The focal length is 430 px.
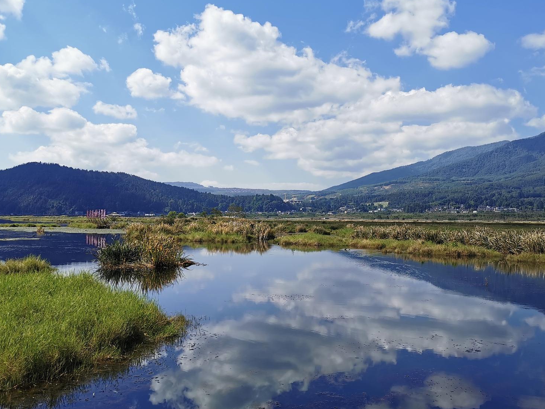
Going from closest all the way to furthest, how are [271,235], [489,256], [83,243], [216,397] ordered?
1. [216,397]
2. [489,256]
3. [83,243]
4. [271,235]

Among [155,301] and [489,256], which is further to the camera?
[489,256]

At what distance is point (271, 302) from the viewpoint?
2051 centimetres

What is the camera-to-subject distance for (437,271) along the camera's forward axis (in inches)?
1209

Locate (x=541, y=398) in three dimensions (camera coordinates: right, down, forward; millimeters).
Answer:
(6535, 4692, 10544)

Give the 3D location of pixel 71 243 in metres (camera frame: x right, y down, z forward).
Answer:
(-23.09, 4.50, 49.55)

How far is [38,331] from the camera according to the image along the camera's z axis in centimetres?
1120

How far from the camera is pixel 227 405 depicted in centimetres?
968

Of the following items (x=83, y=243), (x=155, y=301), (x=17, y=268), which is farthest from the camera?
(x=83, y=243)

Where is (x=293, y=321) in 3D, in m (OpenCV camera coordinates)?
(0.82, 4.62, 17.13)

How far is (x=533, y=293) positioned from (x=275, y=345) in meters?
16.6

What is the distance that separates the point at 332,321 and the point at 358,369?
5.00 metres

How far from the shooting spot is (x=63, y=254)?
3777 cm

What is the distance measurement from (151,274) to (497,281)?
72.6 ft

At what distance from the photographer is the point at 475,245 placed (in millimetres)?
43241

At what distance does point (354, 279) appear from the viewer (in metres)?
27.1

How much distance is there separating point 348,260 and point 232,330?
2329 cm

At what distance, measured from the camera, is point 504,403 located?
10.2 meters

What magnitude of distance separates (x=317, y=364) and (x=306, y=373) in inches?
33.7

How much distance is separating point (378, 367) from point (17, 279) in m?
15.4

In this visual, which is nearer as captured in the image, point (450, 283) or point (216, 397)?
point (216, 397)

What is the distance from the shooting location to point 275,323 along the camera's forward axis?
55.2 ft

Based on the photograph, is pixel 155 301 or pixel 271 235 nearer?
pixel 155 301
